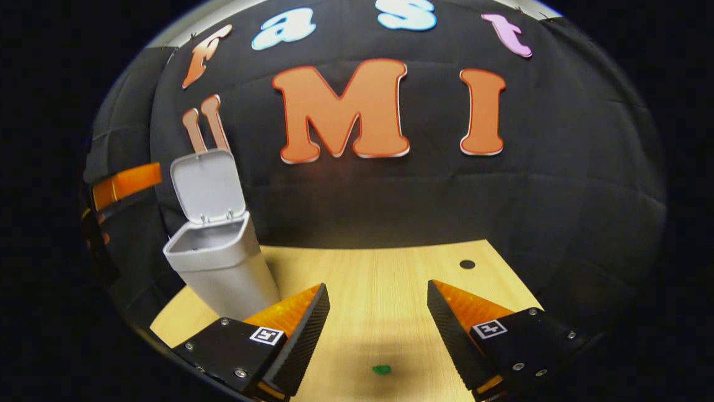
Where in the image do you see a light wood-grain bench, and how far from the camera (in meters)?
(381, 280), 0.554 meters

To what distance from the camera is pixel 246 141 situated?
1.790 ft

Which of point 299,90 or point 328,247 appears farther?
point 328,247

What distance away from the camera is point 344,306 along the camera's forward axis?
0.454m

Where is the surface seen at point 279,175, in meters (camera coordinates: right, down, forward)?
(-0.247, -0.091, 0.601)

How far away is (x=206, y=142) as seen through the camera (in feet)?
1.605

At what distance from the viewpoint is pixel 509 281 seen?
43.6 cm

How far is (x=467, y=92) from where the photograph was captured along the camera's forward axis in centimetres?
44.6

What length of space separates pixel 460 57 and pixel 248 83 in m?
0.666

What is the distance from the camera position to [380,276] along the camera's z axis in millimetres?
568

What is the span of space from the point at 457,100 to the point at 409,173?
0.297 meters

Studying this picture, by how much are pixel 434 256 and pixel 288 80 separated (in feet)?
2.616

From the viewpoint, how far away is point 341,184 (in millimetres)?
606

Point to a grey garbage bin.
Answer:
(223, 273)

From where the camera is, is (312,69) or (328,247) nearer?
(312,69)

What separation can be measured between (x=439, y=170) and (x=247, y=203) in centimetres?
64.5

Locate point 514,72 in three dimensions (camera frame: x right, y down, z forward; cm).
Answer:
(53.1, -50.6, 38.1)

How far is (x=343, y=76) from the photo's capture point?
1.475ft
